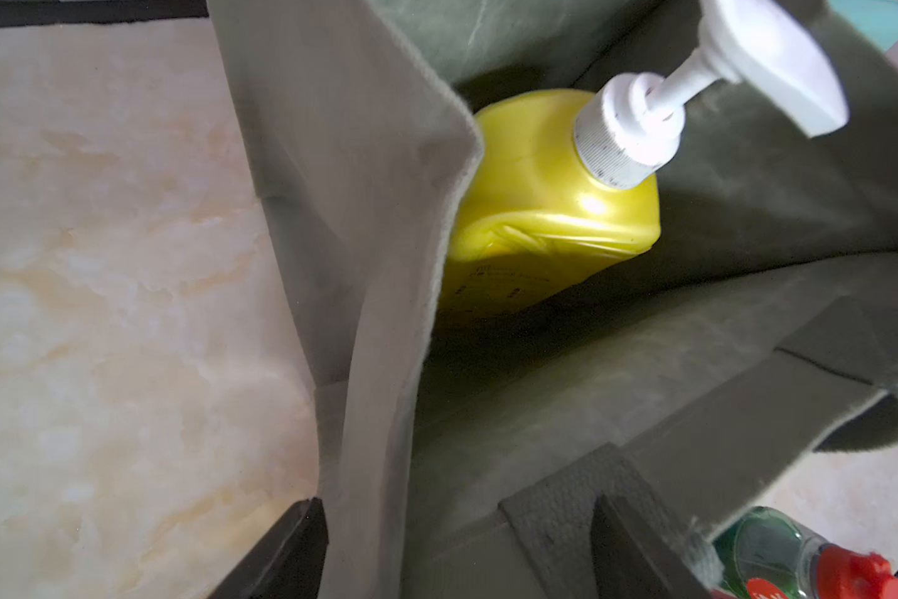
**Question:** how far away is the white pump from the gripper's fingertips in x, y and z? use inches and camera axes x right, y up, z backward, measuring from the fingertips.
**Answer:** 3.1, 4.3, -0.6

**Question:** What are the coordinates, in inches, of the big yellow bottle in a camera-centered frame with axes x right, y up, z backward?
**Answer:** 1.7, 1.3, -6.6

